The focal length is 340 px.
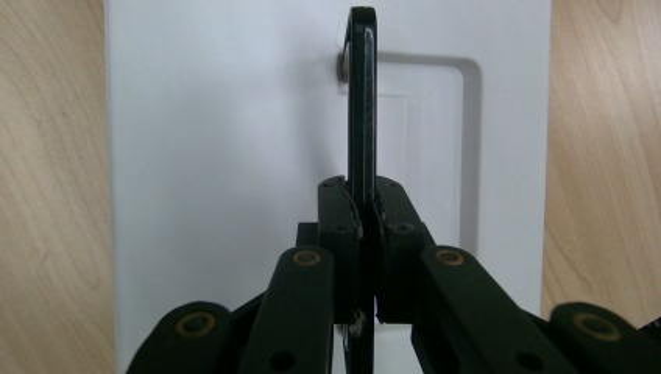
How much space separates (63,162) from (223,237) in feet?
0.25

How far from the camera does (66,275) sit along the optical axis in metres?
0.15

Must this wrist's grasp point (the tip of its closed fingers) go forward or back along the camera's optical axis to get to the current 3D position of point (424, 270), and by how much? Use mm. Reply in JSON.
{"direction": "back", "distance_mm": 41}

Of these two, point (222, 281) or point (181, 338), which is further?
point (222, 281)

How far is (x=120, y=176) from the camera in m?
0.15

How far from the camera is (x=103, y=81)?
0.14 metres

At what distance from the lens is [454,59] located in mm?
165

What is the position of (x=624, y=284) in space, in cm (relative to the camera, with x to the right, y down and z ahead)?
(16.9, 5.5, 19.2)

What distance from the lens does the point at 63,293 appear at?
0.15m

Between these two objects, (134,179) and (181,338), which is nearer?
(181,338)

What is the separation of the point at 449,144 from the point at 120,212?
15.7 cm

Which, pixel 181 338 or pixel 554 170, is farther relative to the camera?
pixel 554 170

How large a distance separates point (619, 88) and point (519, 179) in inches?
2.95

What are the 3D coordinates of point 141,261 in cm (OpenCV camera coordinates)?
(-8.5, 3.3, 15.2)

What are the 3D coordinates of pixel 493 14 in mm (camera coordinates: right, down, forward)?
(82, -86, 167)

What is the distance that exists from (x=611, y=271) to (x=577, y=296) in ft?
0.08

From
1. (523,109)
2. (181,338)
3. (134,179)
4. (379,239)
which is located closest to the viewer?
(181,338)

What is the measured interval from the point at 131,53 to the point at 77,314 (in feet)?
0.39

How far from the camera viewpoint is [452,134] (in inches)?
6.66

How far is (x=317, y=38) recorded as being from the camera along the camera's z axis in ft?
0.49

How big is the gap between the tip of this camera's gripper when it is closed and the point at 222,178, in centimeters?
7.1

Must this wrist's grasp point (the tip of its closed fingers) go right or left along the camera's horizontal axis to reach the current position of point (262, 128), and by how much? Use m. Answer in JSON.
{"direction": "left", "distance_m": 0.039}

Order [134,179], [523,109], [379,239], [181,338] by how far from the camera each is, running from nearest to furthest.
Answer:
[181,338]
[379,239]
[134,179]
[523,109]

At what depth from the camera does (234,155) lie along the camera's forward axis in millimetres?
152

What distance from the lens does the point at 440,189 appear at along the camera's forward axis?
171mm

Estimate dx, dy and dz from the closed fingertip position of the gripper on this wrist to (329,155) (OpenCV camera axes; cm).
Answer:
(-0.9, -2.4, 4.6)

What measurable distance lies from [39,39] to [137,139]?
0.06 meters
